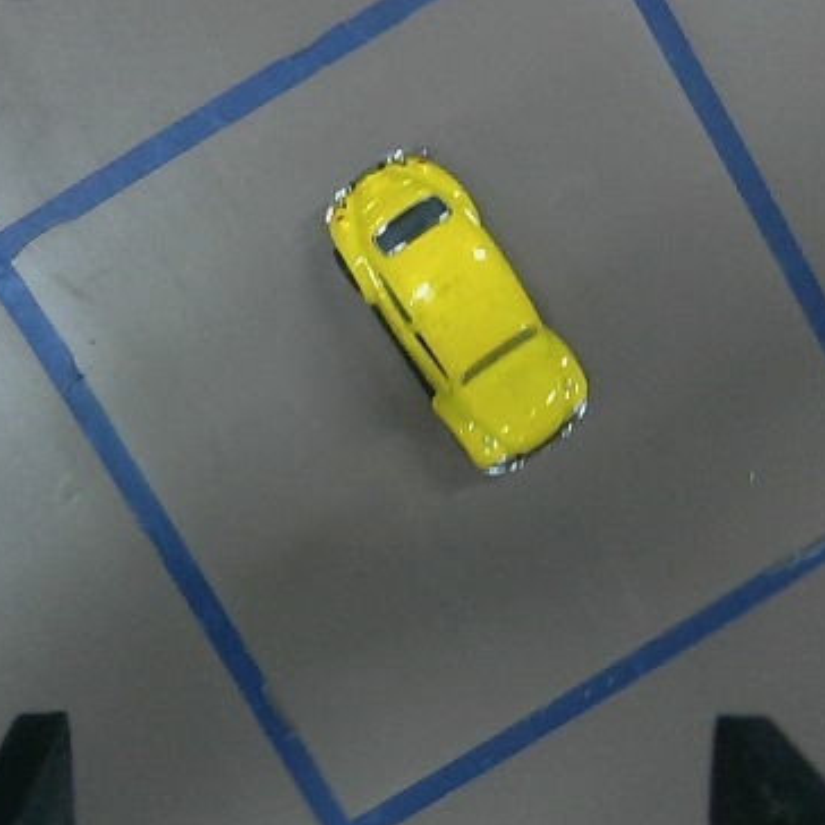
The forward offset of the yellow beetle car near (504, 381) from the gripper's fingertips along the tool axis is 176 mm.
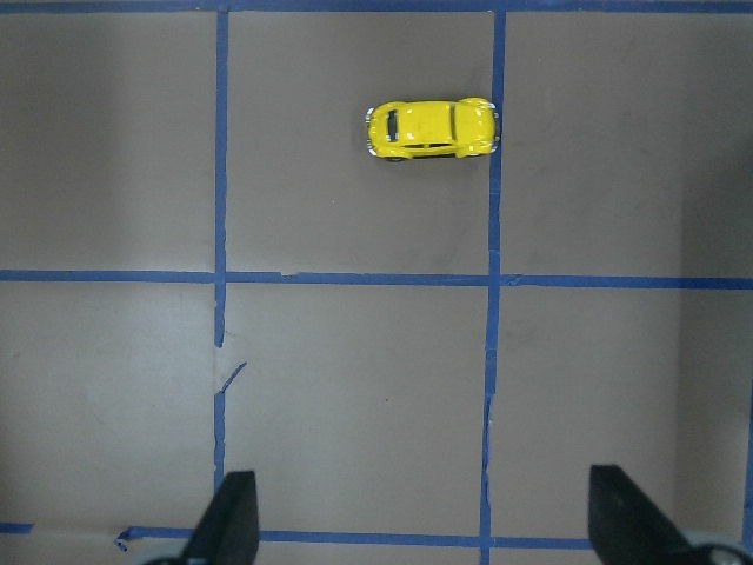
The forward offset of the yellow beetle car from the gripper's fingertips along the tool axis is 314 mm.
